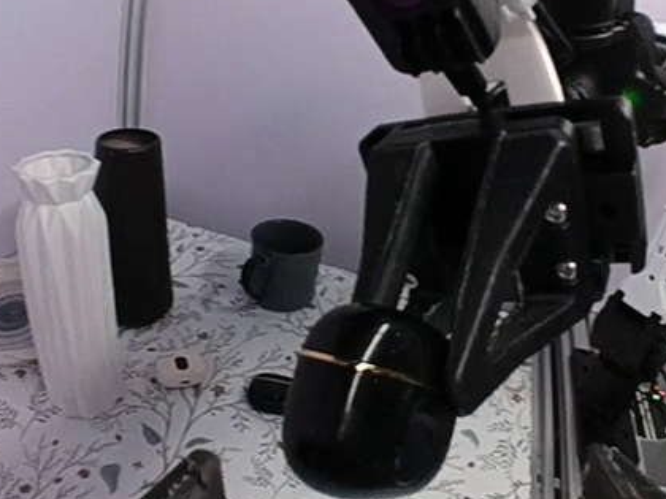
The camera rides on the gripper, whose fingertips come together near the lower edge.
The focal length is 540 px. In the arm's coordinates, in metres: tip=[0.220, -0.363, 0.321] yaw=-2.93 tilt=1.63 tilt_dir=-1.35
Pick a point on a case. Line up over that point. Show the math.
Case: pixel (368, 398)
Going straight down, the gripper lands: below the picture
Offset right in the picture ≈ -0.009 m
Offset up in the picture ≈ 0.012 m
Picture right, in the arm's axes = (cos(yaw), sin(yaw)) = (cos(-2.93), sin(-2.93)) = (-0.978, -0.210)
Picture up, in the arm's axes = (-sin(yaw), cos(yaw)) = (0.210, -0.978)
Move = offset right × picture right + offset up × picture up = -0.009 × (-0.978, -0.210) + 0.012 × (0.210, -0.978) = (0.011, -0.010) m
New position = tip + move = (0.220, -0.363) + (0.011, -0.010) = (0.231, -0.373) m
Length of the move = √(0.011² + (-0.010)²) = 0.015 m
Lined up to begin with (within 0.02 m)? 0.015 < 0.02, so yes
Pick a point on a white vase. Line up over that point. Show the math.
White vase: pixel (67, 278)
Going straight down, the gripper lands: below the picture
Offset right in the picture ≈ -0.239 m
Offset up in the picture ≈ 0.250 m
Picture right, in the arm's axes = (cos(yaw), sin(yaw)) = (cos(-2.93), sin(-2.93)) = (-0.978, -0.210)
Picture up, in the arm's axes = (-sin(yaw), cos(yaw)) = (0.210, -0.978)
Move = offset right × picture right + offset up × picture up = -0.239 × (-0.978, -0.210) + 0.250 × (0.210, -0.978) = (0.286, -0.194) m
New position = tip + move = (0.220, -0.363) + (0.286, -0.194) = (0.506, -0.557) m
Length of the move = √(0.286² + (-0.194)²) = 0.346 m
Lined up to begin with (within 0.02 m)? 0.346 ≥ 0.02, so no
